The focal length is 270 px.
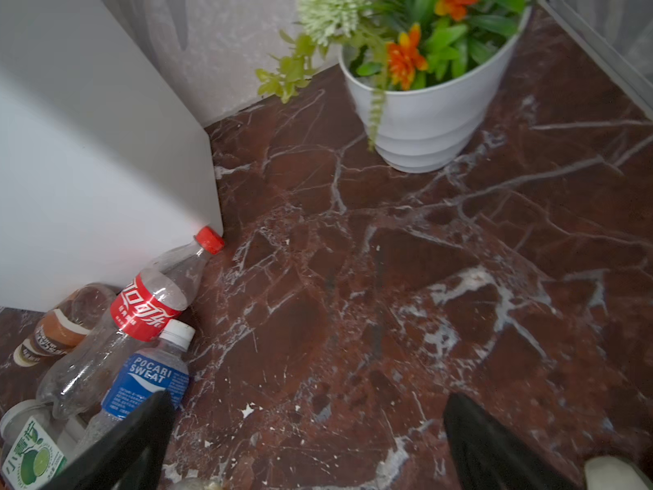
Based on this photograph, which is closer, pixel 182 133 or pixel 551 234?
pixel 551 234

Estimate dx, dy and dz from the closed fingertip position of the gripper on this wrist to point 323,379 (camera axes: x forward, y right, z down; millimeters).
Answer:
(158, 5, 63)

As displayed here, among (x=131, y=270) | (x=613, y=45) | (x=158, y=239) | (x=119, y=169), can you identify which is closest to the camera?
(x=119, y=169)

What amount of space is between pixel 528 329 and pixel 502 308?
2.1 cm

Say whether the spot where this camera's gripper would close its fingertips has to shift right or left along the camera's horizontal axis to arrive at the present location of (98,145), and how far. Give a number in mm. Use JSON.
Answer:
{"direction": "left", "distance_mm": 163}

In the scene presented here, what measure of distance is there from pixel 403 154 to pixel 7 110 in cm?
28.5

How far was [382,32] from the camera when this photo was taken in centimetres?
21.0

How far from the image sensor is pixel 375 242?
286 mm

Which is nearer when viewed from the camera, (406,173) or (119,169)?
(119,169)

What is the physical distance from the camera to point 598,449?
0.631 ft

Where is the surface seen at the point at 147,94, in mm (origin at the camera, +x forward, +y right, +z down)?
(285, -195, -153)

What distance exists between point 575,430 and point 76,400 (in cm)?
43.8

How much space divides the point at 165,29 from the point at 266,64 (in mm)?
139

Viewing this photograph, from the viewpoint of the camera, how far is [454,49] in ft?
0.585

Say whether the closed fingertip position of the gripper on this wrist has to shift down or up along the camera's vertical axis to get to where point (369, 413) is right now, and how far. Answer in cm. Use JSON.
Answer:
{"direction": "down", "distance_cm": 8.1}

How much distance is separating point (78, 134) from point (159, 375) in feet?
0.644

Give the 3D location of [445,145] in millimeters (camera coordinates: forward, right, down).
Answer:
(249, 102, -81)

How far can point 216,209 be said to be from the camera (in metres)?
0.344

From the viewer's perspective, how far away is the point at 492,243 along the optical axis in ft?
0.841

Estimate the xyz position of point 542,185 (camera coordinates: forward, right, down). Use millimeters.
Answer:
(264, 191, -50)

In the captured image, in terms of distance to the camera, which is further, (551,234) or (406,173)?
(406,173)

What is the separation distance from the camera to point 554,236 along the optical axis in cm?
24.5

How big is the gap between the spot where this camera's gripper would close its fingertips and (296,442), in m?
0.182

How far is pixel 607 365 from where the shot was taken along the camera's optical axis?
0.679 ft

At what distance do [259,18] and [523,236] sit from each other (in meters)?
0.401

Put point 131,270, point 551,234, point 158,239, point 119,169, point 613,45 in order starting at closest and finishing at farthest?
point 119,169 → point 551,234 → point 158,239 → point 131,270 → point 613,45

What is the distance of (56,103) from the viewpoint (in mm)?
169
